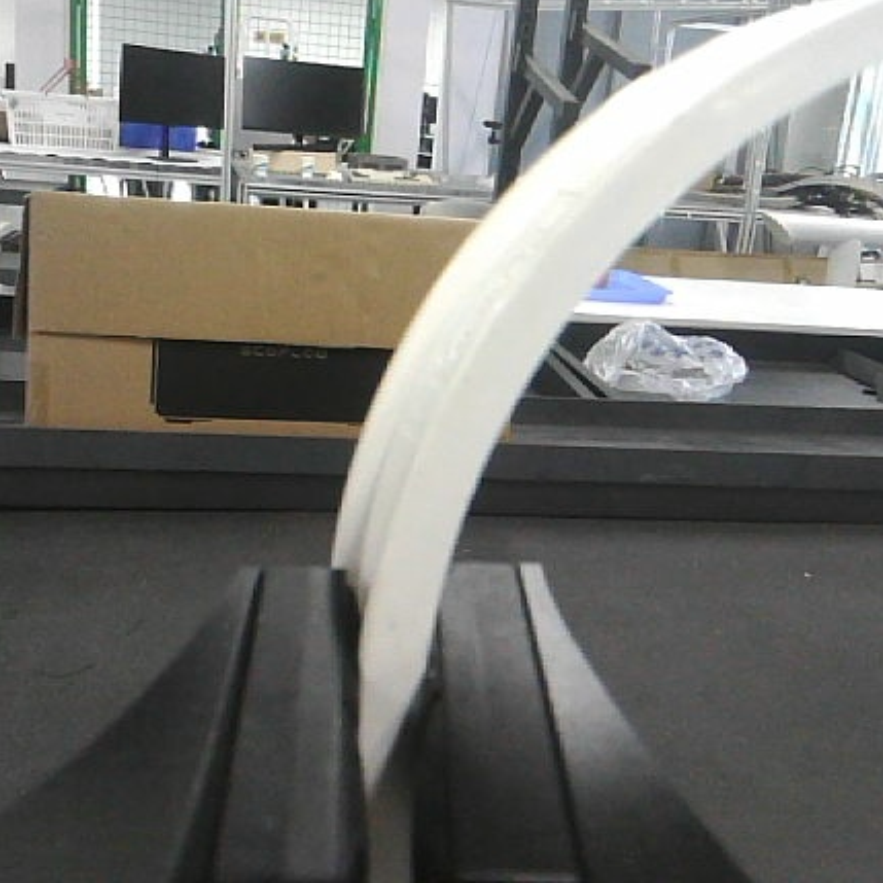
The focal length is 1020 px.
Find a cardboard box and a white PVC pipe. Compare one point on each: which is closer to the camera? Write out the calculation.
Cardboard box: pixel (235, 318), depth ≈ 93.0 cm
White PVC pipe: pixel (564, 223), depth ≈ 8.7 cm
Depths: 8.7 < 93.0
Closer: white PVC pipe
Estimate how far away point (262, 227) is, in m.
0.923
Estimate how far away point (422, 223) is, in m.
0.944
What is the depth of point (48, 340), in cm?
90.9
